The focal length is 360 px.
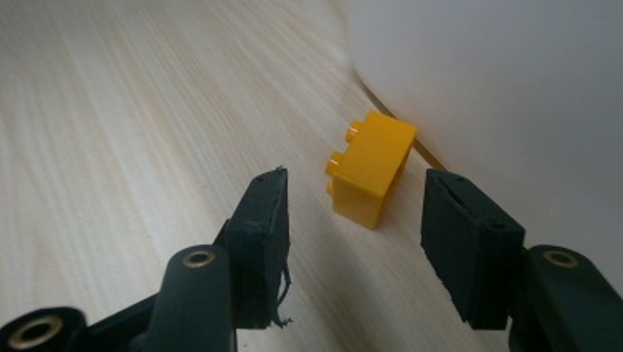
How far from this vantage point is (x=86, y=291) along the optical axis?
0.452ft

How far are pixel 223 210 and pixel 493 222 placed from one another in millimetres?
108

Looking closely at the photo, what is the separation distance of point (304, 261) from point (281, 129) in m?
0.064

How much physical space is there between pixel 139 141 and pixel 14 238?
0.062 meters

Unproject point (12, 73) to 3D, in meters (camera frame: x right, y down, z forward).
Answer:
(-0.159, -0.055, 0.196)

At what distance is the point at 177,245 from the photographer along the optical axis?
0.475 feet

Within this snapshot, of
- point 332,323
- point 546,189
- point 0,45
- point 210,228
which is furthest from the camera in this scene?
point 0,45

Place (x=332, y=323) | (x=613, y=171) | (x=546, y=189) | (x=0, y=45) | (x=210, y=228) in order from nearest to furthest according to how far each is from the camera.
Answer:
(x=613, y=171) < (x=546, y=189) < (x=332, y=323) < (x=210, y=228) < (x=0, y=45)

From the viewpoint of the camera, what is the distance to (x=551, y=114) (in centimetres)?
8.6

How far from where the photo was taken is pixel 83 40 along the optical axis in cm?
20.6

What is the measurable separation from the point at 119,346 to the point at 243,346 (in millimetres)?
70

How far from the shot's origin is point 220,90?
0.183m

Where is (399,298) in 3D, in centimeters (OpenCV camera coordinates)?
(3.2, 4.5, 13.0)

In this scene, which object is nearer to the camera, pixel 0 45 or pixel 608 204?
pixel 608 204

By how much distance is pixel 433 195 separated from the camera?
0.091 metres

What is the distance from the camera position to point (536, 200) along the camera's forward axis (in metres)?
0.107

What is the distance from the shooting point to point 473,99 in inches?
4.22

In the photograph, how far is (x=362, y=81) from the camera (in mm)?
166

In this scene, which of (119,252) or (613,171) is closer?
(613,171)

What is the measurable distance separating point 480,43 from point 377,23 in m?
0.047

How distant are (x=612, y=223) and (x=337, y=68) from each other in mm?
135

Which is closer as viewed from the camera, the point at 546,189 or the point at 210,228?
the point at 546,189

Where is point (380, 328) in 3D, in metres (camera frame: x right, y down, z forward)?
(0.024, 0.053, 0.126)
